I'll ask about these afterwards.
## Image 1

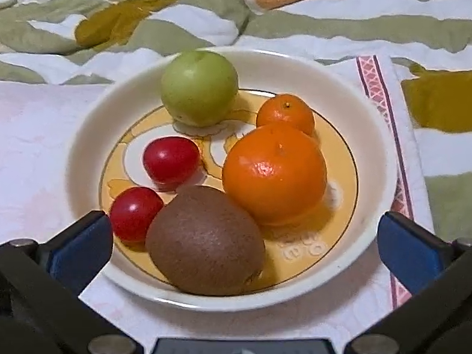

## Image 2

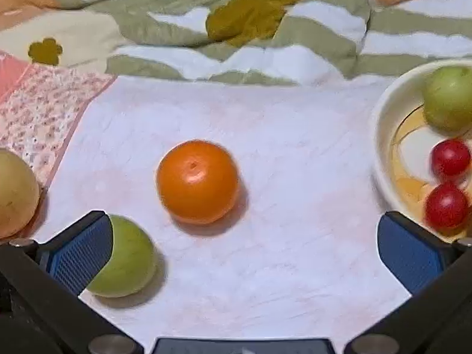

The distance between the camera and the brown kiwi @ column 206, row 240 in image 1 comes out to 205 millimeters.
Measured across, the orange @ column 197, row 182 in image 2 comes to 57 millimeters.
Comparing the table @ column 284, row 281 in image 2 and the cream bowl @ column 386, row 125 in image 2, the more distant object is the cream bowl.
